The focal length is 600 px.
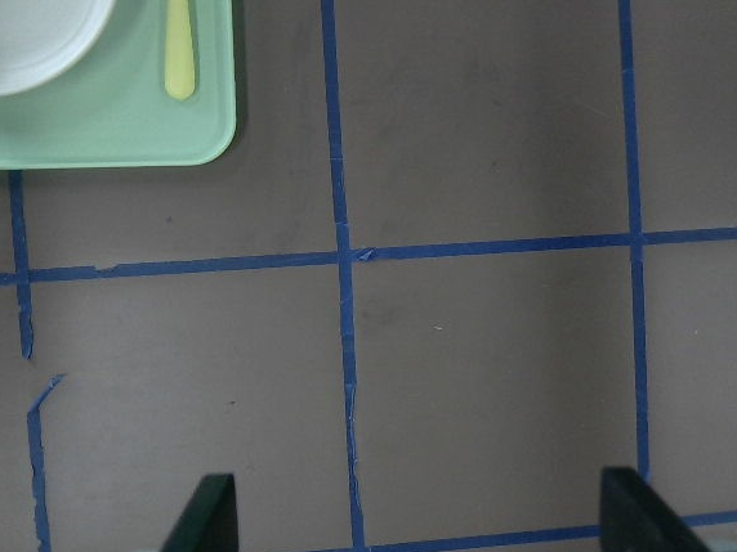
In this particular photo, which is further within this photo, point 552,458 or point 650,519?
point 552,458

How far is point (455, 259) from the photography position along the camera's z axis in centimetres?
47.8

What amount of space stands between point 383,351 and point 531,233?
153 mm

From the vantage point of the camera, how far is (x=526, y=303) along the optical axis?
48.5cm

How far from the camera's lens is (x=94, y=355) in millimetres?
462

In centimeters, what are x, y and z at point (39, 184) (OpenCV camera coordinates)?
(-24.9, -6.9, 45.1)

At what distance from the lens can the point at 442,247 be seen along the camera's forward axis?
47.7 centimetres

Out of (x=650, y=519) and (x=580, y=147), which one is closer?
(x=650, y=519)

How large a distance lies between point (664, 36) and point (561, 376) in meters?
0.29

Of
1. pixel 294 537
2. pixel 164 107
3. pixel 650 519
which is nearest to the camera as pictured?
pixel 650 519

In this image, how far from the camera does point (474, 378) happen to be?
485mm

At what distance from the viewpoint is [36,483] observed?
0.46 metres

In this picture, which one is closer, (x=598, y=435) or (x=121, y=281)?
(x=121, y=281)

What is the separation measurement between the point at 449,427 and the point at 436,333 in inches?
3.06

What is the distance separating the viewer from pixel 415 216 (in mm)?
474

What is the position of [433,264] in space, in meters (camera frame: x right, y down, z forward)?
(0.052, -0.009, 0.477)

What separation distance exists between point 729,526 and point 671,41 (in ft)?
1.35

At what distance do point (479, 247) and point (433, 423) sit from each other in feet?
0.48

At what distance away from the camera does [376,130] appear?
46.7cm

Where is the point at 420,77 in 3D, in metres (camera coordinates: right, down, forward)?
(0.041, -0.156, 0.467)

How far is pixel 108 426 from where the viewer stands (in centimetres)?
46.6

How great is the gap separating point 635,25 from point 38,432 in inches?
22.47

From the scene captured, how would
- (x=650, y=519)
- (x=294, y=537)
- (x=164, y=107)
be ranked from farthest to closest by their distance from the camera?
(x=294, y=537) > (x=164, y=107) > (x=650, y=519)
